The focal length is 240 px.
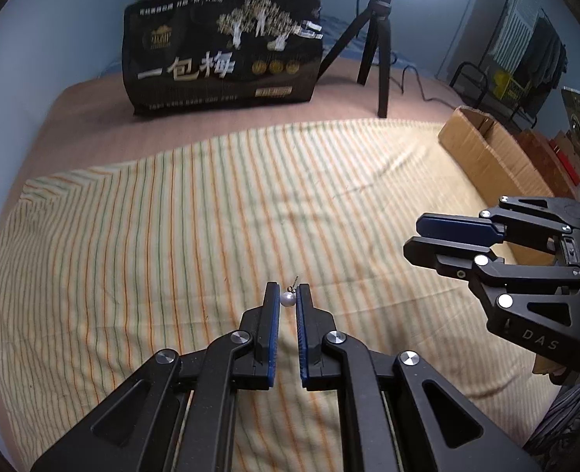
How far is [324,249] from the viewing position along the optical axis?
0.573 ft

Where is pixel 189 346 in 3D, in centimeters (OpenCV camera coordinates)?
(-6.1, 6.8, 12.7)

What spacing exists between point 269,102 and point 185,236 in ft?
0.669

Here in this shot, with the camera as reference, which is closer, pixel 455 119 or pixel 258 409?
pixel 258 409

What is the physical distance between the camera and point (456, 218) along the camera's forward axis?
12.2 centimetres

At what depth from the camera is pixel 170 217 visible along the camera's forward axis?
16.7 cm

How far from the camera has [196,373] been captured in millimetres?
65

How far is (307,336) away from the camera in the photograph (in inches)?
3.25

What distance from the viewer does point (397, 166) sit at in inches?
9.32

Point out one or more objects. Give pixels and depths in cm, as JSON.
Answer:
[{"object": "black bag", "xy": [222, 57], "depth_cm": 20.2}]

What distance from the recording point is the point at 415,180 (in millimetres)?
232

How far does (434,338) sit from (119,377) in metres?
0.225

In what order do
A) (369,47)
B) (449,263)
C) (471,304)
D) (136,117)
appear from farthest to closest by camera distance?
(369,47) → (136,117) → (471,304) → (449,263)

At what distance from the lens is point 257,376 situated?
67mm

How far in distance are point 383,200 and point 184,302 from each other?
183mm

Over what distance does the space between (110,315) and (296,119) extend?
268mm

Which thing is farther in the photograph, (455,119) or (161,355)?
(455,119)

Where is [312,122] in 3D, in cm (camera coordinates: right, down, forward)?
(2.6, -12.6, 24.7)
